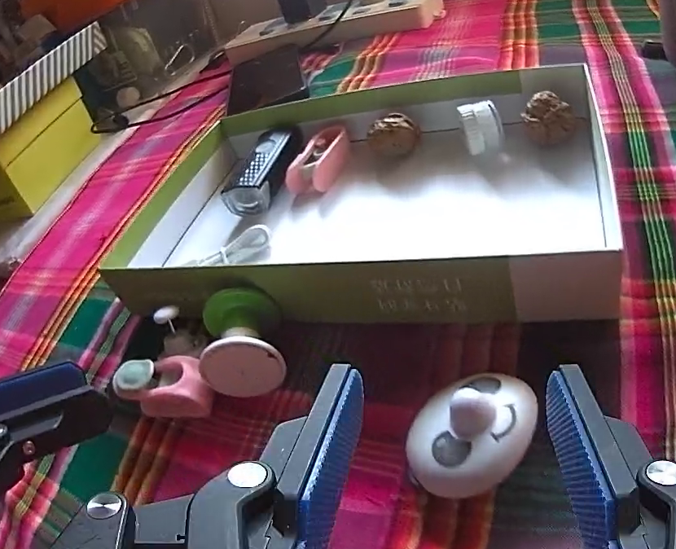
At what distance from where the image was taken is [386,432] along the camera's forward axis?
16.6cm

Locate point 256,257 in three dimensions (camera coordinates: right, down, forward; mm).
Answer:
(-43, -8, 259)

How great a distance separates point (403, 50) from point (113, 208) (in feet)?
0.908

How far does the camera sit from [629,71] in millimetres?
271

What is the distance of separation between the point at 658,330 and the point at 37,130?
0.575m

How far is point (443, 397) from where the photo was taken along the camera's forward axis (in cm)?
15.2

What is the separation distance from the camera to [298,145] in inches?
12.16

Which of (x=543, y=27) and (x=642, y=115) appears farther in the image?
(x=543, y=27)

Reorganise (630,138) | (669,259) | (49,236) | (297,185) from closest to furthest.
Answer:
(669,259)
(630,138)
(297,185)
(49,236)

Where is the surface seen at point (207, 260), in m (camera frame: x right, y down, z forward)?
(-0.068, -0.007, 0.253)

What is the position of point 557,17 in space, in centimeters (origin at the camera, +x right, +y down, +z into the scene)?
(18.8, -23.4, 37.7)

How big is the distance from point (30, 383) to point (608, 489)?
0.208 m

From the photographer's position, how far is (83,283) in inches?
12.57

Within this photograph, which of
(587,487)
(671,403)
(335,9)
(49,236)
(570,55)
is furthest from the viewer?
(335,9)

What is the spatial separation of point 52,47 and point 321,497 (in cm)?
70.3

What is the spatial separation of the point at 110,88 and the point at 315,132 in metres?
0.486

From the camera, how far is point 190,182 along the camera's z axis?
305mm

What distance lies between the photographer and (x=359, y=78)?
15.13 inches

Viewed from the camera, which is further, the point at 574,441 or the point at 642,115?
the point at 642,115

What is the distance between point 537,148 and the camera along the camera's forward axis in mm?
240

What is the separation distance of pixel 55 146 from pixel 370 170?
414mm

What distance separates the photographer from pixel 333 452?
96 millimetres

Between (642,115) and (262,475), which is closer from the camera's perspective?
(262,475)
